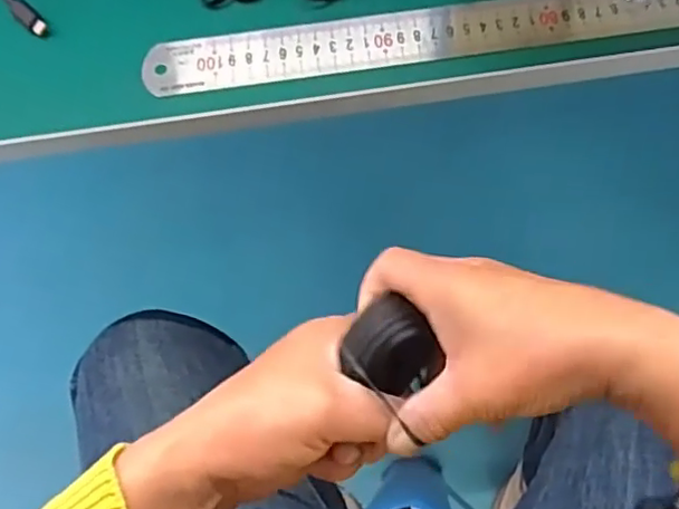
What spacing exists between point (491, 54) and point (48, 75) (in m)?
0.36

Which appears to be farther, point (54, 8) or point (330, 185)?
point (330, 185)

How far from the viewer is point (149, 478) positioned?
27.2 centimetres

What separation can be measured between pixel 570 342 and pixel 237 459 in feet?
0.46

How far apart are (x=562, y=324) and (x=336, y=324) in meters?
0.11

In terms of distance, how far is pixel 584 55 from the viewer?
1.247 ft

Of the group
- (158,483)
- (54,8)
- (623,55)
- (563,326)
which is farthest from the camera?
(54,8)

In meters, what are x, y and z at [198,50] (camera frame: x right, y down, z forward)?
(-0.080, -0.120, 0.411)

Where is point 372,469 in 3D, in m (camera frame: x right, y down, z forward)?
(0.057, 0.343, 1.059)

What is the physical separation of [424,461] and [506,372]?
850mm

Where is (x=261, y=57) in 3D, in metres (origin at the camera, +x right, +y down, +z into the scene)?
(-0.043, -0.116, 0.404)

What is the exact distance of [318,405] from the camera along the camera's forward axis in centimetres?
26.8

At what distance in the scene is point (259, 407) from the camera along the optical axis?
272 millimetres

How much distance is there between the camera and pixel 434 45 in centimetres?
39.0

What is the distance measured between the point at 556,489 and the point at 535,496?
0.02m

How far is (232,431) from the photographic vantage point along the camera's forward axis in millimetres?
269

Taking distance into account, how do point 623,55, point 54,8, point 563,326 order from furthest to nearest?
point 54,8 > point 623,55 > point 563,326

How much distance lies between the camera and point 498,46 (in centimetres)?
38.6

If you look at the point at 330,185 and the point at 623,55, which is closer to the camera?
the point at 623,55

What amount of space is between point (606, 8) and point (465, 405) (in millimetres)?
267

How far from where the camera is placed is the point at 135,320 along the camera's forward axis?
56.2cm

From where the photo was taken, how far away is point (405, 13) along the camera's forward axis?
1.323 feet

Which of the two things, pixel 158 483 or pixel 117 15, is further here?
pixel 117 15
